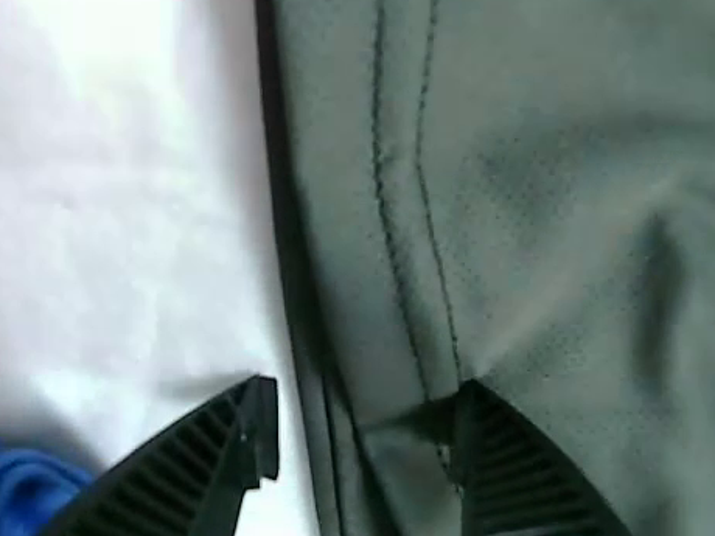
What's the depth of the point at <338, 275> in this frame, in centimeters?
11.2 cm
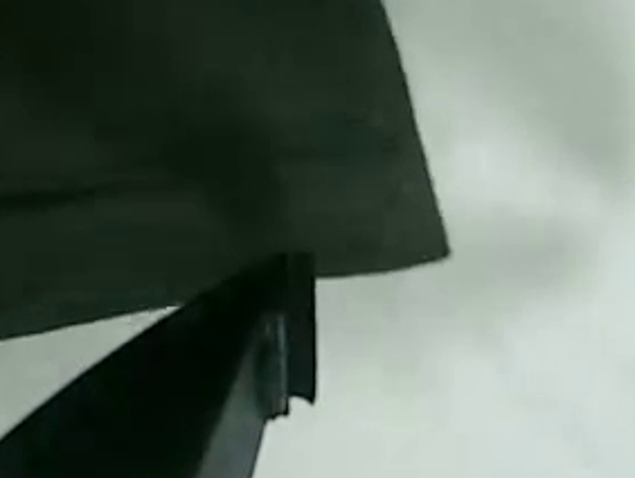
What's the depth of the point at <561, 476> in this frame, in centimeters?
16.4 cm
